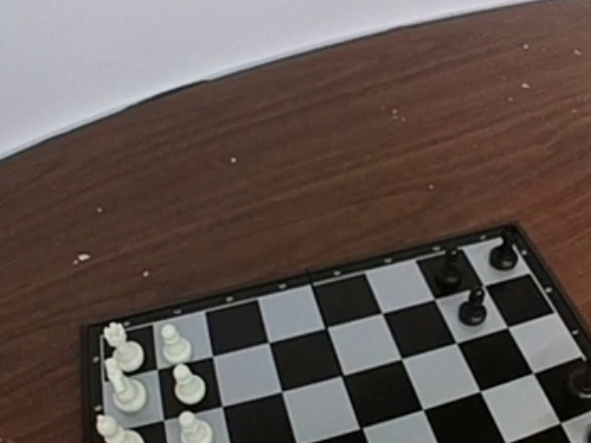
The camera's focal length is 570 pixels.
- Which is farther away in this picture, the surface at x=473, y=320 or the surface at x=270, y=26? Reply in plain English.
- It's the surface at x=270, y=26.
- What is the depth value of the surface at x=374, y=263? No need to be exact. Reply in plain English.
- Roughly 0.34 metres.
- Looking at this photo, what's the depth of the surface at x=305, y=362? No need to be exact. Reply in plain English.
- I'd estimate 0.29 metres.
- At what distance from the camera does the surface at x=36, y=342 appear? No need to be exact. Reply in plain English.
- Depth: 0.34 metres.
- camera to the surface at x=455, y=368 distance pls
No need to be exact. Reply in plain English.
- Around 0.28 metres.
